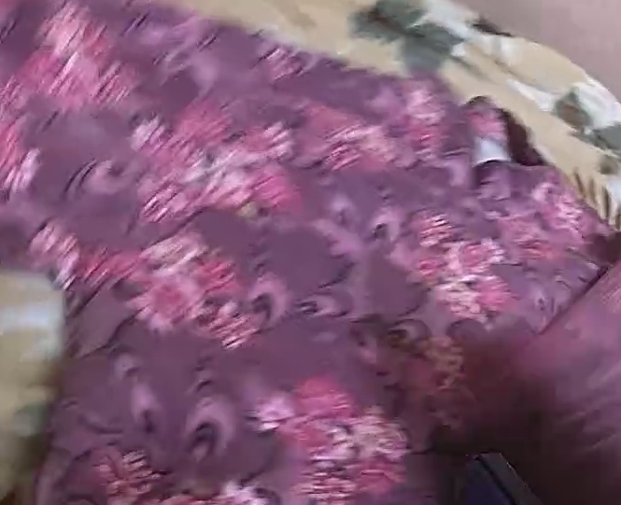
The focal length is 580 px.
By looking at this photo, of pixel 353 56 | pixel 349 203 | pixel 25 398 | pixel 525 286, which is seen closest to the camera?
pixel 25 398

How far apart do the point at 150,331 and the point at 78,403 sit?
0.040 m

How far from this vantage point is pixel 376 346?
10.23 inches

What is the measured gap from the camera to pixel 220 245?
23.8 centimetres

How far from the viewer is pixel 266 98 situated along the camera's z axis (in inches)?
11.64

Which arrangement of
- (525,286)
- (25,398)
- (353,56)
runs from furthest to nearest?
(353,56) > (525,286) > (25,398)

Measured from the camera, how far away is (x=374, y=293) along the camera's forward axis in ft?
0.913

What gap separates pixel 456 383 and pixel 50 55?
25.3 cm

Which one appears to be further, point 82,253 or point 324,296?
point 324,296

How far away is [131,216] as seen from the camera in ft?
0.716

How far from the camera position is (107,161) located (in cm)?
22.5

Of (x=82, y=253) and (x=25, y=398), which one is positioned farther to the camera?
(x=82, y=253)

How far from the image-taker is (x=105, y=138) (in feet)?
0.760

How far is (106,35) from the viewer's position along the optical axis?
0.265 m

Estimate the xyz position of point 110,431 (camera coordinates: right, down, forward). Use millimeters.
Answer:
(-59, 53, 158)

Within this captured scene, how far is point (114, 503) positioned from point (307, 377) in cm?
9.9

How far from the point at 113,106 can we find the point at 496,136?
270 mm

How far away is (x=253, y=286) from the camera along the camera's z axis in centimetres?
23.8

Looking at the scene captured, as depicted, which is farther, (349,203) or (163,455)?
(349,203)

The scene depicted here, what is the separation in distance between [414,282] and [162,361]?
0.506 feet

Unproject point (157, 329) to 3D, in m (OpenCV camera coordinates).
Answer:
(-0.053, 0.026, 0.193)

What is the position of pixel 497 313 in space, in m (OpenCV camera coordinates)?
(0.109, 0.033, 0.320)

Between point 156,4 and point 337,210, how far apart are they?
0.152 meters
